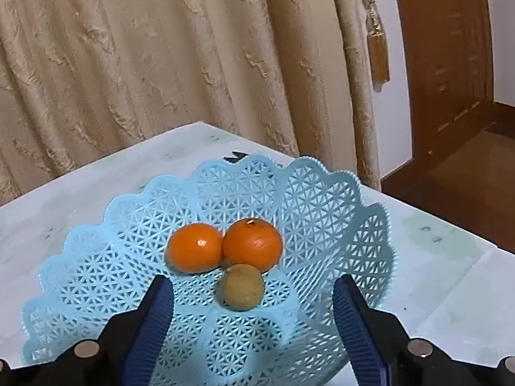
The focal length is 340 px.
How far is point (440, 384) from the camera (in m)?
0.06
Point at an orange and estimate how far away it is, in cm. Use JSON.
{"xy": [252, 242], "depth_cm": 20.9}
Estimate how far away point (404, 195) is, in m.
1.47
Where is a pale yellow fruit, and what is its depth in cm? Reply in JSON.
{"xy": [243, 287], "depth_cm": 18.8}
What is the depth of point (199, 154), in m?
0.44
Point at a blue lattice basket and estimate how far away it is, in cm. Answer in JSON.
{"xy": [227, 370], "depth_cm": 16.4}
